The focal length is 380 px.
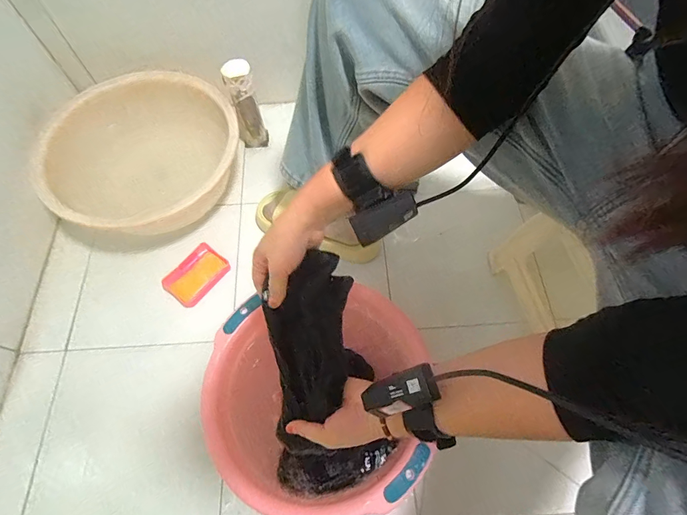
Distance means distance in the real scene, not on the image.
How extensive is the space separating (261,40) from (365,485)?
2.870 ft

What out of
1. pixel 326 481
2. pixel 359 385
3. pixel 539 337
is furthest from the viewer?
pixel 326 481

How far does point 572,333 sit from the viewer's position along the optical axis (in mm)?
317

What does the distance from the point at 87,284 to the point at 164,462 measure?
381 millimetres

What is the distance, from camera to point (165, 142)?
83.2cm

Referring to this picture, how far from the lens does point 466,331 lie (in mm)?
702

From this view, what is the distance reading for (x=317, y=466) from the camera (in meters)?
0.531

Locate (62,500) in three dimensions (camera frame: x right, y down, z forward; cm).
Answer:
(-43.2, 37.3, 58.4)

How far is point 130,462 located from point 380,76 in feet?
2.195

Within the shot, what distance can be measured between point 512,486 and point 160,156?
894mm

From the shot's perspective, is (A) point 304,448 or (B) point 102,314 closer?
(A) point 304,448

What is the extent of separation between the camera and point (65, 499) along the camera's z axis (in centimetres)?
58.4

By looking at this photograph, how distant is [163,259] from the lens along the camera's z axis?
78.0 centimetres

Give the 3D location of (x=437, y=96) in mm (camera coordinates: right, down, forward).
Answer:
(86, -149, 349)

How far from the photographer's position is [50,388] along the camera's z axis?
671 mm

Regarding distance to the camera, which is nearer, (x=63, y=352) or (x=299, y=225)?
(x=299, y=225)

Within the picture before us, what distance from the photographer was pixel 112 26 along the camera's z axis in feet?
2.645

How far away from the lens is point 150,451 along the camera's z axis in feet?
1.973

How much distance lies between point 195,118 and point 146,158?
0.475ft

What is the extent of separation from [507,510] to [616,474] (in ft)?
1.298

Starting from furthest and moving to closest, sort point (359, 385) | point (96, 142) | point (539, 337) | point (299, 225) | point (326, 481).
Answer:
point (96, 142) → point (326, 481) → point (359, 385) → point (299, 225) → point (539, 337)

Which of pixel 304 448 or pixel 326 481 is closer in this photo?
pixel 304 448

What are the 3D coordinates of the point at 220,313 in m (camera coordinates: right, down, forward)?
(-0.236, 0.107, 0.728)
